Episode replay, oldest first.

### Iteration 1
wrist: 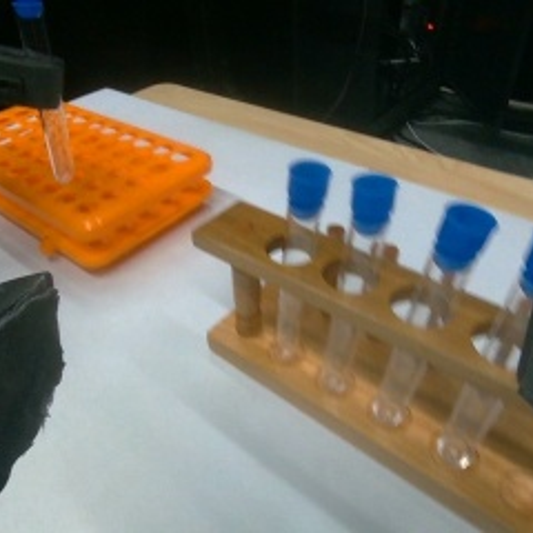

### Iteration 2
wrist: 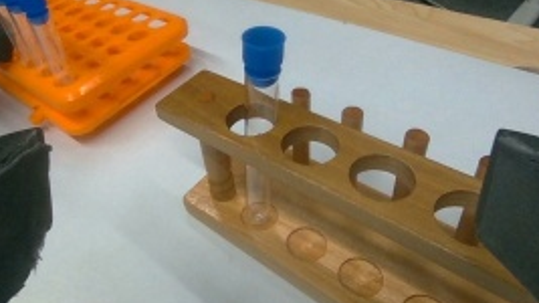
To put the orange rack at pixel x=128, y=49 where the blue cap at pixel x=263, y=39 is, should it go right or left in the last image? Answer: right
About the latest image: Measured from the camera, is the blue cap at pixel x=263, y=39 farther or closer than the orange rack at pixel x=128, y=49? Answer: closer
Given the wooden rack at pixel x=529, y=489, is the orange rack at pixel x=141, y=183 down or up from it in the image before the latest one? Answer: up
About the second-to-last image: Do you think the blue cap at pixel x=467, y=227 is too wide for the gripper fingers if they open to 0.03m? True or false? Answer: false
